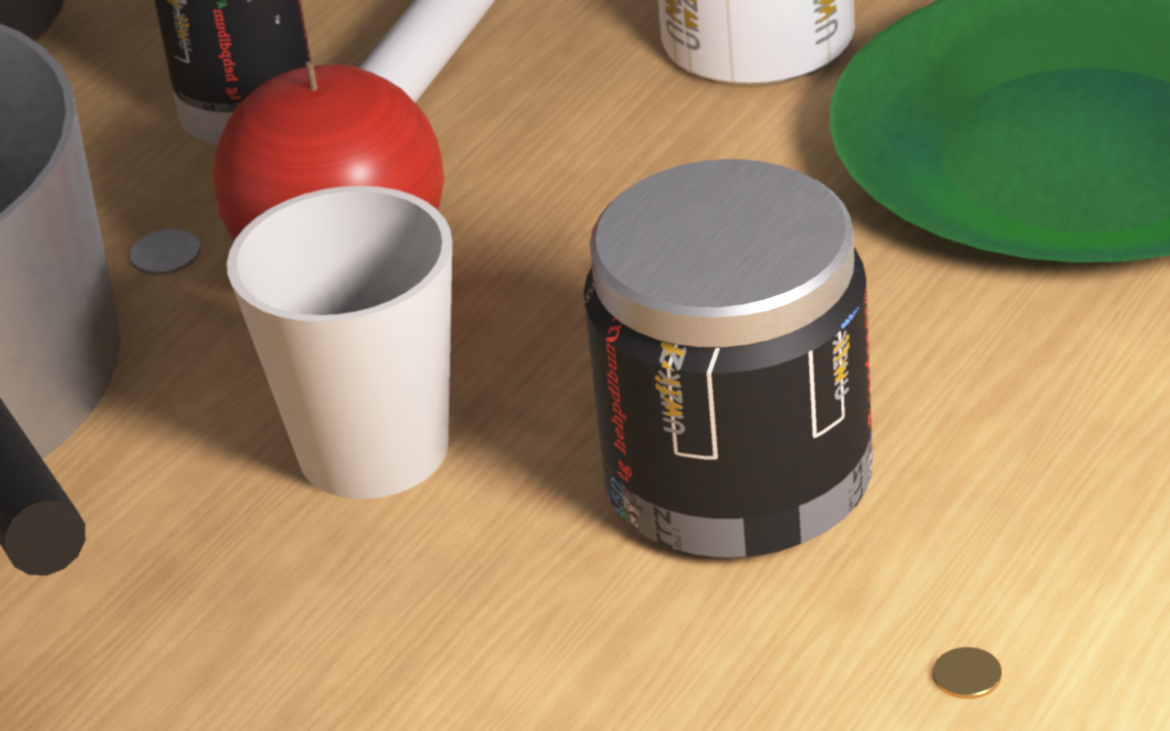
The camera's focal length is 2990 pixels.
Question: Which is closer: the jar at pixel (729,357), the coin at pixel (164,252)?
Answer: The jar is closer.

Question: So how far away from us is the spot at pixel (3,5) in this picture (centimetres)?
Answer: Close to 114.4 cm.

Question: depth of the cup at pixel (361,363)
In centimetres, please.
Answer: The depth is 91.4 cm.

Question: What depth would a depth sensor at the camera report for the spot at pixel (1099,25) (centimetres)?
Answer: It's about 111.5 cm away.

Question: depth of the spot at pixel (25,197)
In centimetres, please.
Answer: The depth is 94.0 cm.

